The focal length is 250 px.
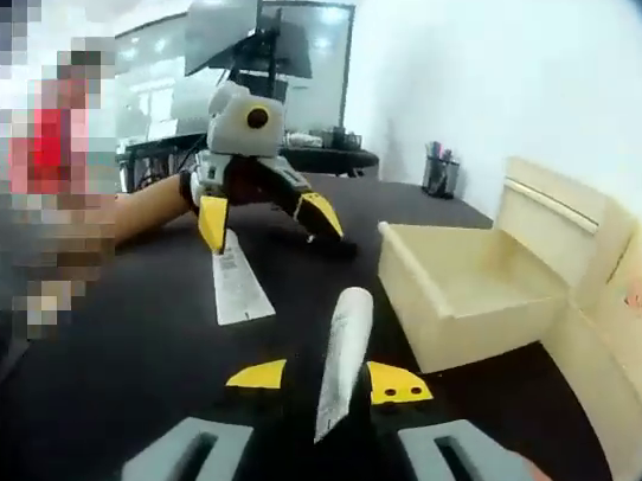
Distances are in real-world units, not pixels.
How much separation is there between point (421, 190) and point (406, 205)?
0.624 feet

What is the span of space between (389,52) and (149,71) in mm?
2645

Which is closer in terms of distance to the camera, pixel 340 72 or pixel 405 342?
pixel 405 342

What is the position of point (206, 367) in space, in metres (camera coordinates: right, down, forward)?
(-0.074, 0.081, 0.134)

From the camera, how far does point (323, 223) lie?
0.215m

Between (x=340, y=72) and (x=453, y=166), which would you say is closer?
(x=453, y=166)

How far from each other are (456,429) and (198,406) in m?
0.131

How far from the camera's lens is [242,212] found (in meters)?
0.374

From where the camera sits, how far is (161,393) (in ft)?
0.354

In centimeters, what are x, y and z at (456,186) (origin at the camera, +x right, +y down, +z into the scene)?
(37.7, -15.4, 61.6)

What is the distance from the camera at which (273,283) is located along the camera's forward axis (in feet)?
0.731

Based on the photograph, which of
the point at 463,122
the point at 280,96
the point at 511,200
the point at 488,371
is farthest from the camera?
the point at 280,96

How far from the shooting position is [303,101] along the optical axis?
2.175 metres

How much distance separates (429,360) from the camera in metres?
0.138

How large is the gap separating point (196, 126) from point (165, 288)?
8.785 ft

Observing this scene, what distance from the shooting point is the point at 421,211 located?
1.509 feet

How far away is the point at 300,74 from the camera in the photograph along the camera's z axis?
107.7 centimetres

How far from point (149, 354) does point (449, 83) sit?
0.882 m

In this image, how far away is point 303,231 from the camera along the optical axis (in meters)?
0.328

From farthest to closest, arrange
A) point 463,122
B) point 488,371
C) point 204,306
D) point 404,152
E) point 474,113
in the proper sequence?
point 404,152 → point 463,122 → point 474,113 → point 204,306 → point 488,371

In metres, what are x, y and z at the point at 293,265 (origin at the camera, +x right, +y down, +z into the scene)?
(-0.028, 0.026, 0.253)

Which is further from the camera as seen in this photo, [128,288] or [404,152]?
[404,152]

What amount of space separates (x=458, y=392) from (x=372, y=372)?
8.8 centimetres
